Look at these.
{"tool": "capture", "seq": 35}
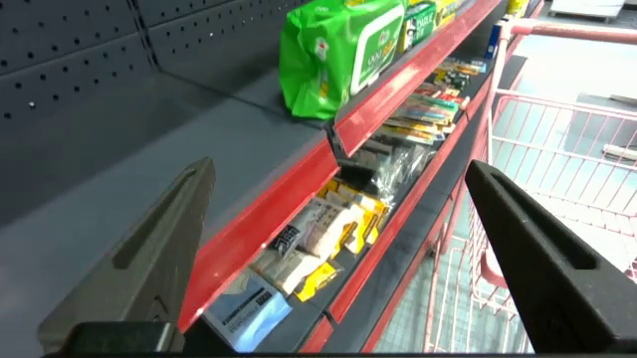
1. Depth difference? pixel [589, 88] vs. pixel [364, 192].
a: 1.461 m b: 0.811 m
a
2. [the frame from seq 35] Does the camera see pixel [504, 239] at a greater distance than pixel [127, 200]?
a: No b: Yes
a
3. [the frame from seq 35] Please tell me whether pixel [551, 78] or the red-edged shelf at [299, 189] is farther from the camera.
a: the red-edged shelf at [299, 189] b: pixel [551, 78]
b
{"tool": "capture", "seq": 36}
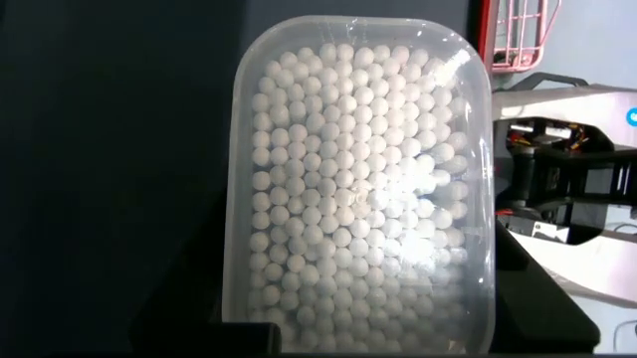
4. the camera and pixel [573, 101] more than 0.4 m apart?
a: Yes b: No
a
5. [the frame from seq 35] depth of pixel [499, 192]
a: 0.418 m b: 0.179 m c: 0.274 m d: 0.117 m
d
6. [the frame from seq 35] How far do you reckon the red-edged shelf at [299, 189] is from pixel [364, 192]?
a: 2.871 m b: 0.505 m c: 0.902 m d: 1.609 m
b
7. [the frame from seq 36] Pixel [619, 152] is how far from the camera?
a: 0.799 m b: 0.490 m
a
